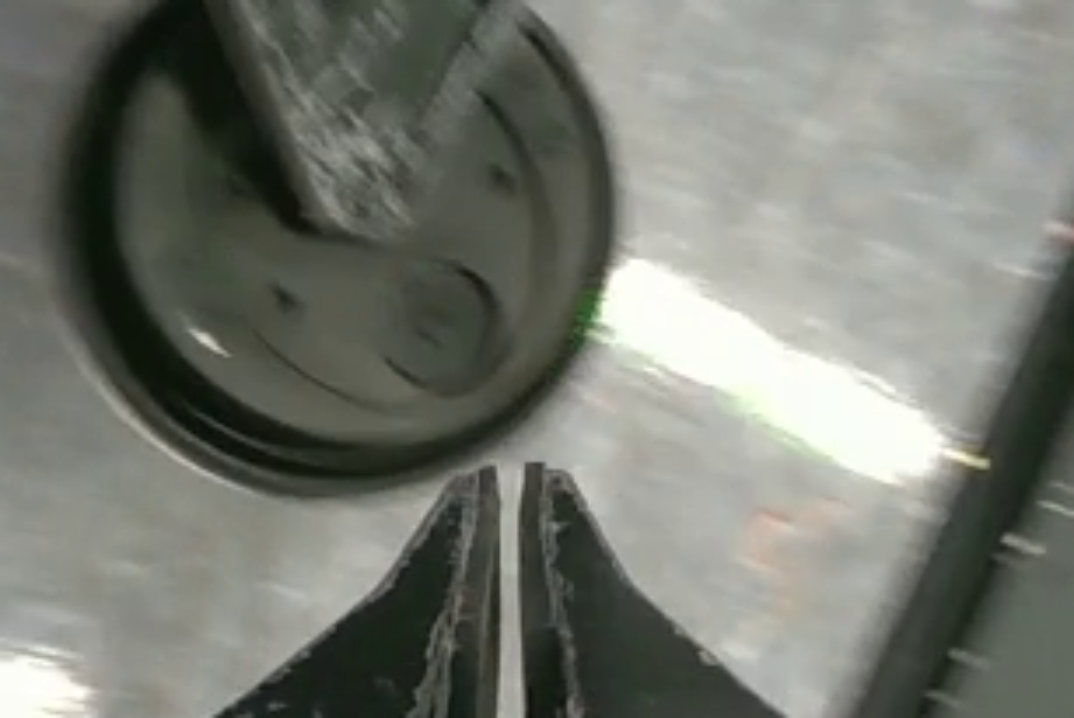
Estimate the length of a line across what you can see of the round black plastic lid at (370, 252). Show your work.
Actual size ≈ 8.2 cm
Opposite edges: (63, 221), (603, 277)
Size in the image = √((603 - 63)² + (277 - 221)²) = 543 px
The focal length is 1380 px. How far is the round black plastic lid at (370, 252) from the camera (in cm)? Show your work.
Depth = focal length × actual size / size in the image = 1380 × 8.2 / 543 = 20.8 cm
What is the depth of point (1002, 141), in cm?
35.3
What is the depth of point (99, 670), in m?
0.293
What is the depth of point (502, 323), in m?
0.210
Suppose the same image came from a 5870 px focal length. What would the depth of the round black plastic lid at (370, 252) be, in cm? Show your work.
Depth = focal length × actual size / size in the image = 5870 × 8.2 / 543 = 88.6 cm
